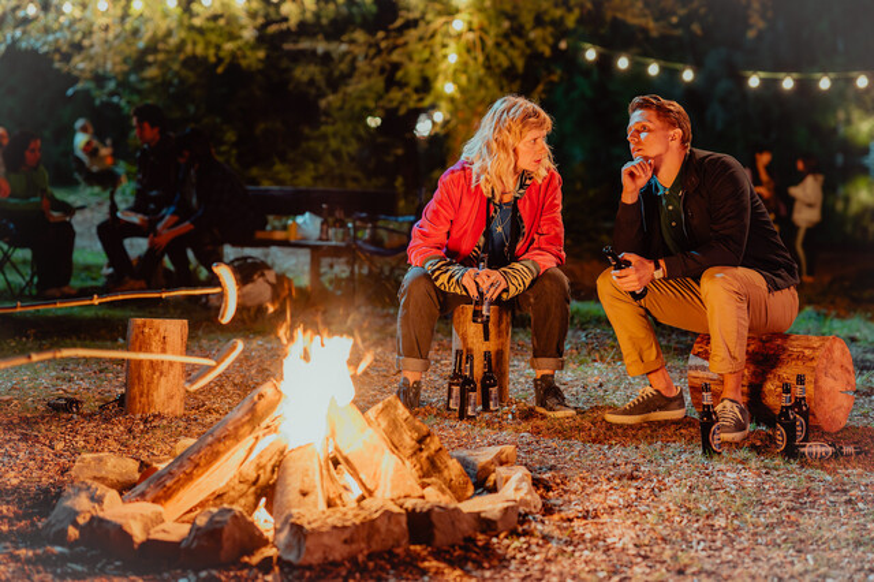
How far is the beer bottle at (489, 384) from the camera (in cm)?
471.9
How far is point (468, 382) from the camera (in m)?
4.64
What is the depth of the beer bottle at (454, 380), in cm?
464.5
